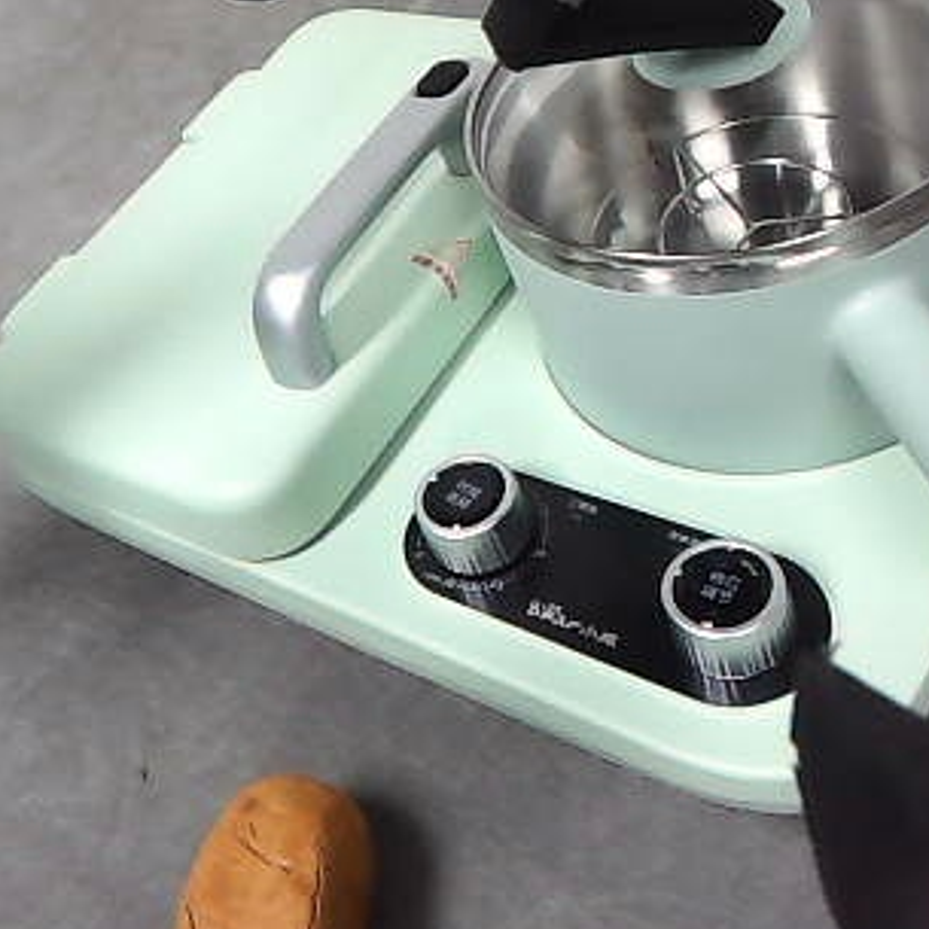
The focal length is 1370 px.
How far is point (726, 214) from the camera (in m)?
0.423
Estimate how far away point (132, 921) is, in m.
0.444
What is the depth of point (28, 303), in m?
0.545
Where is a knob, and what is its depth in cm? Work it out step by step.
Pixel: (473, 507)
Edges: (448, 462), (502, 571)
Span in pixels = √((502 − 448)² + (571 − 462)²) = 122 px
Actual span ≈ 3.8 cm
Distance from the camera = focal length × actual span / span in pixels = 1370 × 3.8 / 122 = 42.7 cm
